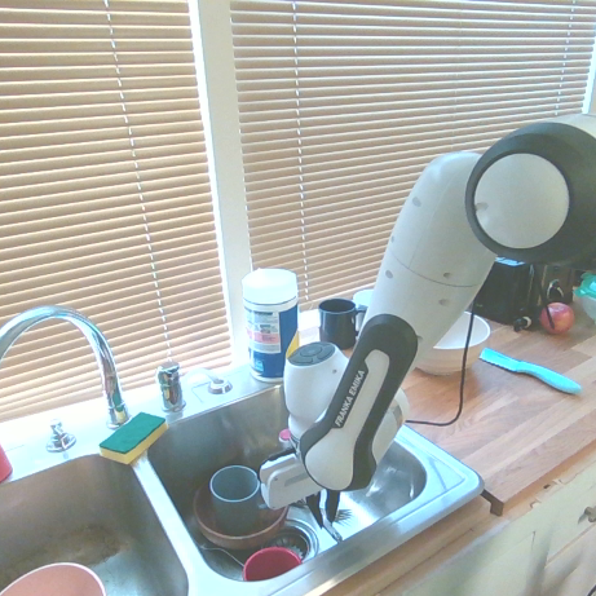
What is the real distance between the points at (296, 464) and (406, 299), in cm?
35.9
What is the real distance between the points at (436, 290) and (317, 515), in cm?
49.0
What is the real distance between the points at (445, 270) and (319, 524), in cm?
53.5
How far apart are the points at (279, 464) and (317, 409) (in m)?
0.13
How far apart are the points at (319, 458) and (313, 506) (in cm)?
25.6
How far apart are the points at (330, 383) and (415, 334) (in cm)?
19.9
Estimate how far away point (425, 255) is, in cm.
51.0
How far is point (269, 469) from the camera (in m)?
0.77
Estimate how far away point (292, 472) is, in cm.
77.3
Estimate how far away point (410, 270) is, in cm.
52.8
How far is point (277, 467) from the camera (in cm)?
77.2
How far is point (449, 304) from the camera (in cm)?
53.2
